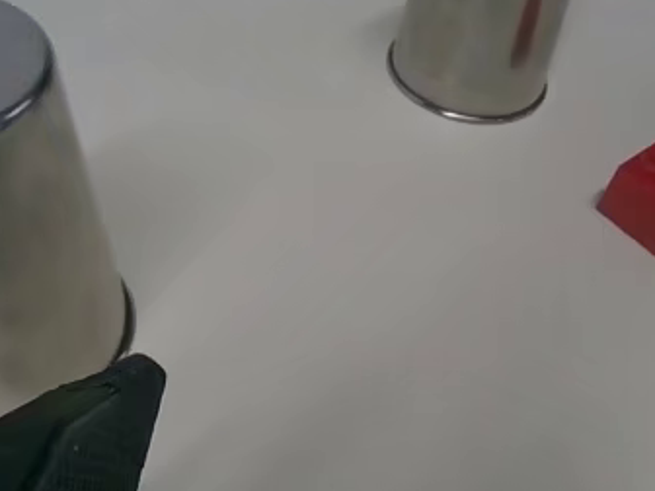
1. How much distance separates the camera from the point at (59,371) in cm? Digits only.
19.2
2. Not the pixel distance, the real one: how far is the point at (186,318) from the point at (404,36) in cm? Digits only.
14.0
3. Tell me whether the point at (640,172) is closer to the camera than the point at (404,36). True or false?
true
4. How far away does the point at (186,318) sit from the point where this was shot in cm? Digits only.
22.1
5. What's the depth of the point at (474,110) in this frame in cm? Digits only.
29.0
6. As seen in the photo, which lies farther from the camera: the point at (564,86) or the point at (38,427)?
point at (564,86)
